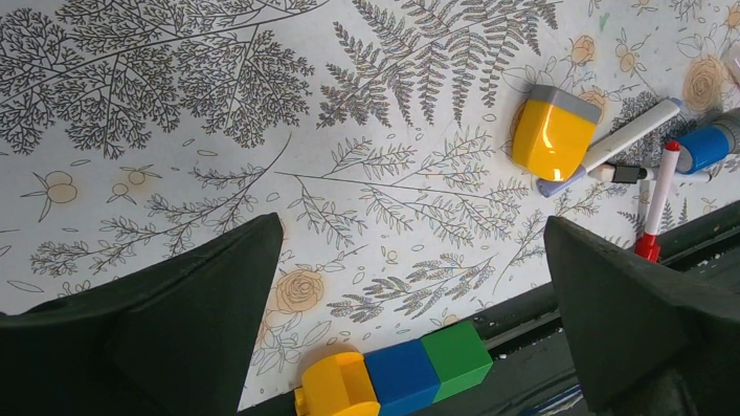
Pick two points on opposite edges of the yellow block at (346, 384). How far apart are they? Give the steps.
Physical size ≈ 3.9 cm
Edge pixels: (303, 384), (371, 384)
Size in pixels = 371 - 303 = 68 px
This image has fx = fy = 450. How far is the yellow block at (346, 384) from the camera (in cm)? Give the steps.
Depth = focal length · physical size / size in pixels = 450 · 3.9 / 68 = 25.8 cm
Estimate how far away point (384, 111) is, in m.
0.248
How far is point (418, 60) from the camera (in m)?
0.248
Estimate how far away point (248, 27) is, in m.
0.214
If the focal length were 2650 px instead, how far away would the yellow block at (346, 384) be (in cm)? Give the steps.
Depth = focal length · physical size / size in pixels = 2650 · 3.9 / 68 = 152.0 cm
